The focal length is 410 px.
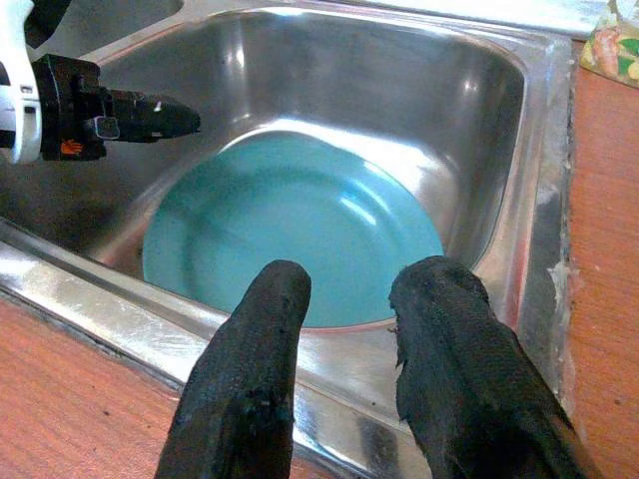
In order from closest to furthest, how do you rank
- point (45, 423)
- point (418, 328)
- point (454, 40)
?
1. point (418, 328)
2. point (45, 423)
3. point (454, 40)

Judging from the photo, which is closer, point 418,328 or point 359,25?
point 418,328

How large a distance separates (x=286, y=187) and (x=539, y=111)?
211mm

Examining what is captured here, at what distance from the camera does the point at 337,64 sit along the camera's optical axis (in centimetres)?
45.8

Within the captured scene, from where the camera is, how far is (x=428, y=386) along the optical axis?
75 millimetres

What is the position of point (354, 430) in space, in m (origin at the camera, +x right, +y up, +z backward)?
(0.011, -0.060, -0.124)

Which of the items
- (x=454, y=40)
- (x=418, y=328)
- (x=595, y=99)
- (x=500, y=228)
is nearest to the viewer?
(x=418, y=328)

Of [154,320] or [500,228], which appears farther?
[500,228]

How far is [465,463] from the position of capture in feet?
0.204

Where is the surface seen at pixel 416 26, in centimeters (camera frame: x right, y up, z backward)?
(10.0, 21.2, -40.3)

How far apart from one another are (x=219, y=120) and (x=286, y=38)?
0.409 ft

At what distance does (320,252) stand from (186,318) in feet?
0.615

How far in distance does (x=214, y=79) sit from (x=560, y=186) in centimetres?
38.9

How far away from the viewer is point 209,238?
0.328 metres

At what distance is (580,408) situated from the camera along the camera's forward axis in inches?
5.64

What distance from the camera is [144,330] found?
5.98 inches

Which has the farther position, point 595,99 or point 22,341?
point 595,99

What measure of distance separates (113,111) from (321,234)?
18.1 cm

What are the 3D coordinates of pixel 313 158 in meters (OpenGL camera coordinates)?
(-0.005, 0.073, -0.376)

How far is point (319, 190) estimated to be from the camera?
0.374 m

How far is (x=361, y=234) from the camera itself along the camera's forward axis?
35.0 cm

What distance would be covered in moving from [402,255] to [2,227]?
26.3 centimetres

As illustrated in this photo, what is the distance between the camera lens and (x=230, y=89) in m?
0.487
